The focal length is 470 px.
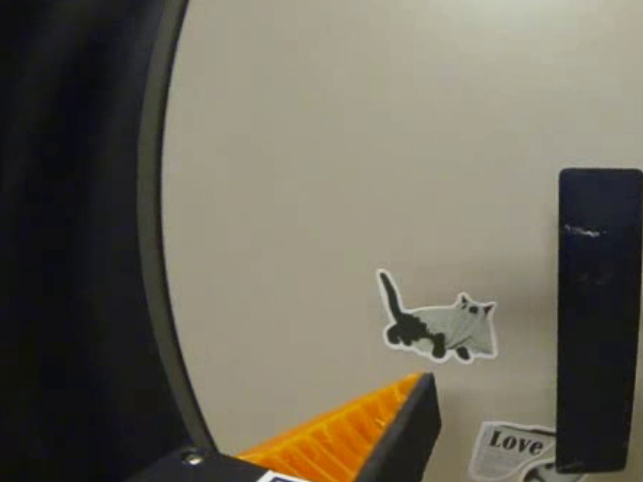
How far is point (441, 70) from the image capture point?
6.68 inches

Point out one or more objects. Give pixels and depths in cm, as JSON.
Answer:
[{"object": "black vertical handle", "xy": [600, 321], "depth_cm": 13.1}]

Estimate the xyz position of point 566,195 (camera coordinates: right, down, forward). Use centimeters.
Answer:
(7.6, -1.6, 12.9)

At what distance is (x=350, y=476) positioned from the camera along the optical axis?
101mm

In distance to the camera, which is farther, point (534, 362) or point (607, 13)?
point (534, 362)

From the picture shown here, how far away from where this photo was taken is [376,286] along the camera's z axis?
0.647ft

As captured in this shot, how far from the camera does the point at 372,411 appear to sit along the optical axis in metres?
0.137

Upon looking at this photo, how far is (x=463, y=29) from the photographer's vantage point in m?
0.163

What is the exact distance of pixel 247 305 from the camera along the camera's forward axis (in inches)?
8.96

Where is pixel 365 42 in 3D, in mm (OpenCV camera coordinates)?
(13, -93, 182)

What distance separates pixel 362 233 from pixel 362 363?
6.8cm

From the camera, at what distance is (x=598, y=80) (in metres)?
0.143

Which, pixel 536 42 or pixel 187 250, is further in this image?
pixel 187 250

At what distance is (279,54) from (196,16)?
67 millimetres

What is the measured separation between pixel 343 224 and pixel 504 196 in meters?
0.069

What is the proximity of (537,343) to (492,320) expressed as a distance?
22 mm

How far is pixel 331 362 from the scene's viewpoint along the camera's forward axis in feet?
0.705

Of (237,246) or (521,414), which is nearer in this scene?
(521,414)
